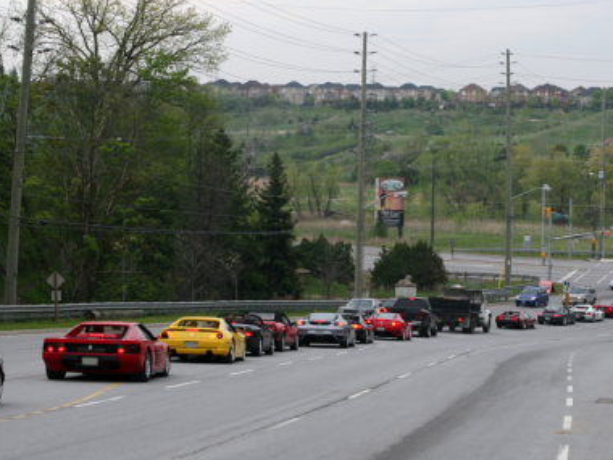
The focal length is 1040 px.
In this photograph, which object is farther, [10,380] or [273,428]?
[10,380]

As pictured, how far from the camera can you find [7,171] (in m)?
61.9

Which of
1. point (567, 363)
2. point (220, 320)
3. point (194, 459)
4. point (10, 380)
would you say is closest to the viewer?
point (194, 459)

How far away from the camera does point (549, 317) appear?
229ft

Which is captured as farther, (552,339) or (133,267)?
(133,267)

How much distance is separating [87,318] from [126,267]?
28.3 m

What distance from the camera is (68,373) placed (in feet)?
76.7

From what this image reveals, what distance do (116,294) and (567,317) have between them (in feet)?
103

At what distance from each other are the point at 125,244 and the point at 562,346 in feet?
104

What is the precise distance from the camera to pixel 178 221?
253 feet

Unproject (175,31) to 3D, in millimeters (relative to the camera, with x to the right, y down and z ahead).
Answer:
(-7827, -11809, 61192)

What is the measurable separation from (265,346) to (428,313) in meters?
19.9

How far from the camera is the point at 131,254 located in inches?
2759

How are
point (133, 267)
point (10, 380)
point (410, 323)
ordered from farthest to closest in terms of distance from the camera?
point (133, 267) → point (410, 323) → point (10, 380)

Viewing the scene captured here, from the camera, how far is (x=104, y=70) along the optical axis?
5887 cm

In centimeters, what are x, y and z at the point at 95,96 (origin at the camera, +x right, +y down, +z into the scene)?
(-1201, -764, 5869)

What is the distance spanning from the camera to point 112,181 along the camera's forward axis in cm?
6346

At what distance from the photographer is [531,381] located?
25.9 metres

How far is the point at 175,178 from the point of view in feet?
241

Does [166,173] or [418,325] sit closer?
[418,325]

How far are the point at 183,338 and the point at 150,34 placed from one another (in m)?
36.2

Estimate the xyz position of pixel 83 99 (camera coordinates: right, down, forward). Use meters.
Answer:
(-12.68, -7.41, 58.37)

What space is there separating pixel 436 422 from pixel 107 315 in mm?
37206
